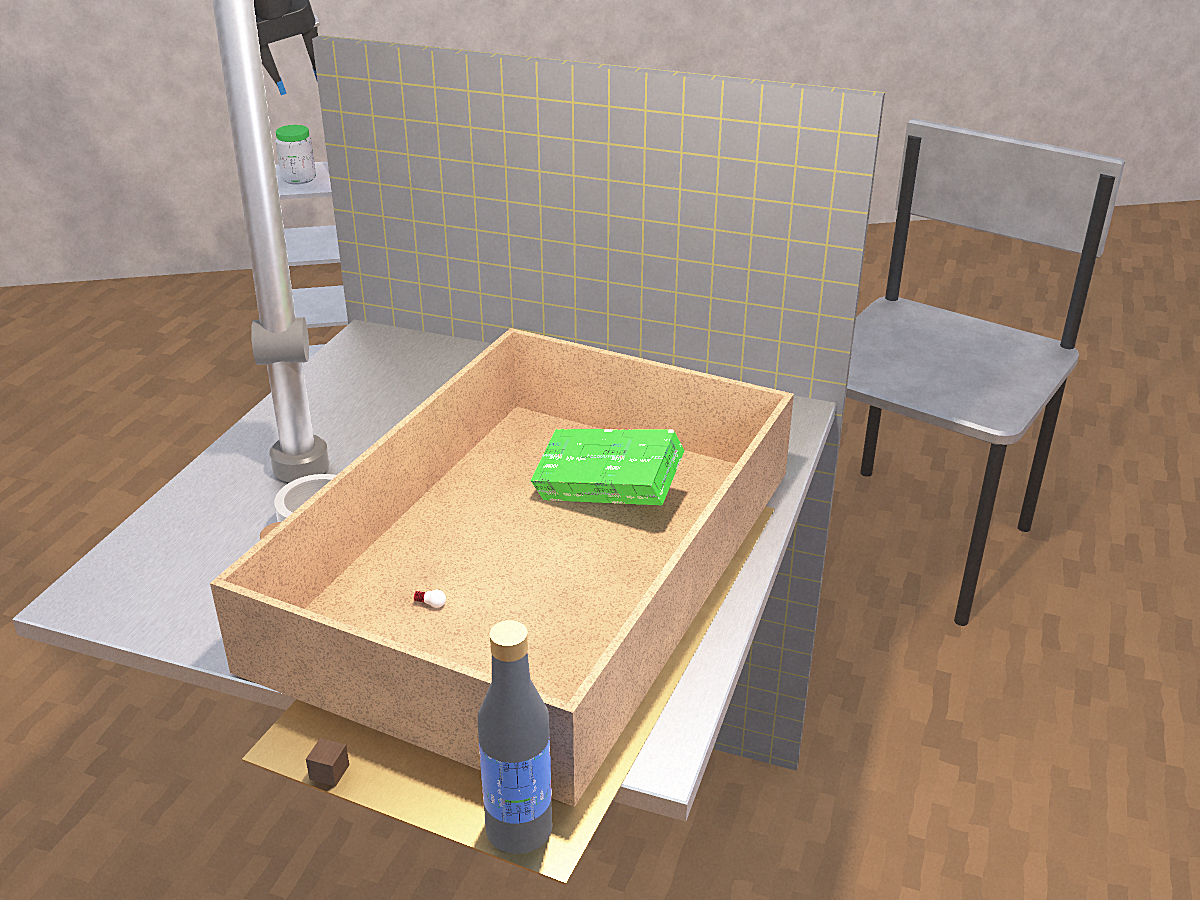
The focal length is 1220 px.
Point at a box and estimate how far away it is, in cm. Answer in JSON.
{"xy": [608, 466], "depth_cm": 145.1}
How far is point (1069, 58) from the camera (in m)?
3.96
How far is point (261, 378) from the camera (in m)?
3.28
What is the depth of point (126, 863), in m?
1.97
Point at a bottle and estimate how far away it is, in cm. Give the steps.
Location: (514, 747)
Edges: (479, 738), (549, 735)
Span in pixels = √((549 − 479)² + (738 − 735)²) = 70 px
Actual span ≈ 5.8 cm
Distance from the camera = focal length × actual span ÷ span in pixels = 1220 × 5.8 ÷ 70 = 101.1 cm
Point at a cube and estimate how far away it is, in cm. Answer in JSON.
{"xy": [327, 762], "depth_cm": 112.5}
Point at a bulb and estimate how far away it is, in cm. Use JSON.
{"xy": [431, 598], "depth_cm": 133.3}
